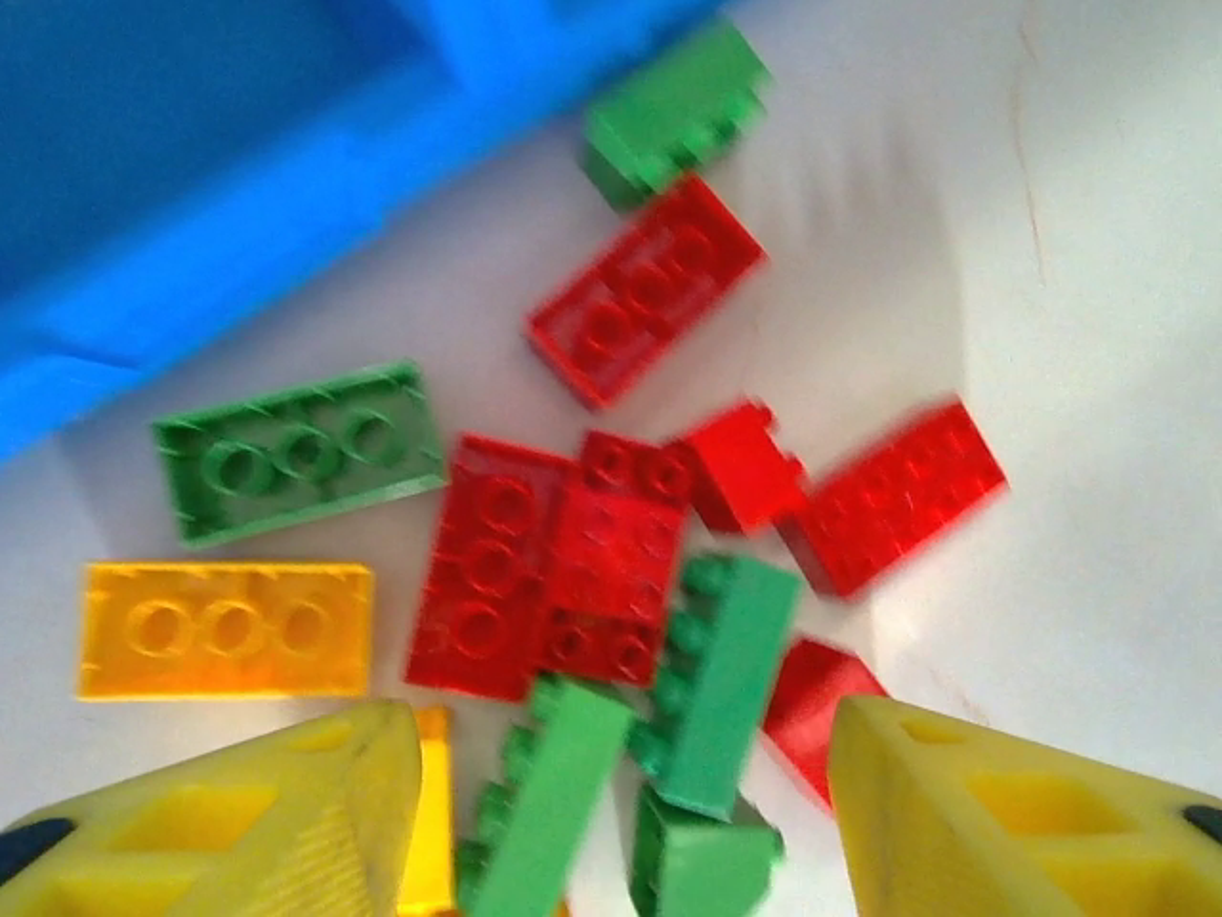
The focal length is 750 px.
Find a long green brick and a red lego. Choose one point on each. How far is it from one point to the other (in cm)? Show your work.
Long green brick: pixel (531, 816), depth ≈ 17.8 cm
Red lego: pixel (663, 276), depth ≈ 20.4 cm
Difference across the image ≈ 13.9 cm
Depth difference = 20.4 - 17.8 = 2.6 cm
Total distance = sqrt(difference across the image^2 + depth difference^2) = sqrt(13.9^2 + 2.6^2) = 14.1 cm
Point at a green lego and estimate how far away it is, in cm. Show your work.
Pixel: (340, 444)
Edges: (171, 485), (432, 419)
Size in pixels = sqrt((432 - 171)^2 + (485 - 419)^2) = 269 px
Physical size ≈ 6.3 cm
Depth = focal length * physical size / size in pixels = 750 * 6.3 / 269 = 17.6 cm
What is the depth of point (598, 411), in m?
0.20
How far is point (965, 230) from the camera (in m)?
0.25
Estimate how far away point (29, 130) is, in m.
0.20
